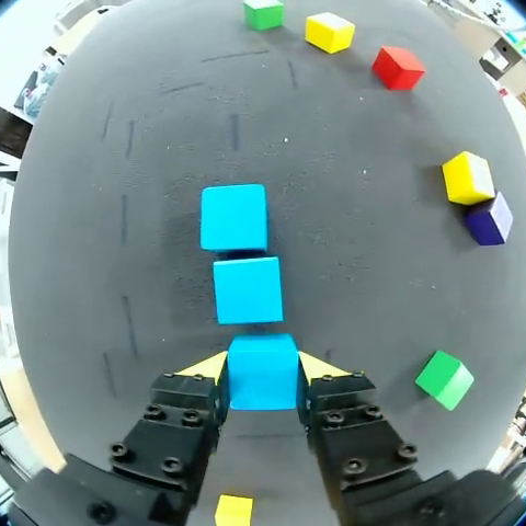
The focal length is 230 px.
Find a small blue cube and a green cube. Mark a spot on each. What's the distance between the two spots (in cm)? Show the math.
Small blue cube: at (233, 210), depth ~ 10.4 cm
Green cube: at (445, 378), depth ~ 10.2 cm
Gap in the image plane ~ 16.6 cm
Depth gap = 10.4 - 10.2 = 0.2 cm
Total distance = sqrt(gap in the image plane**2 + depth gap**2) = sqrt(16.6**2 + 0.2**2) = 16.6 cm
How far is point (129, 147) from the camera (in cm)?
13.9
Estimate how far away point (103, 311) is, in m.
0.139
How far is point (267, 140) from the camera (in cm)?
13.3
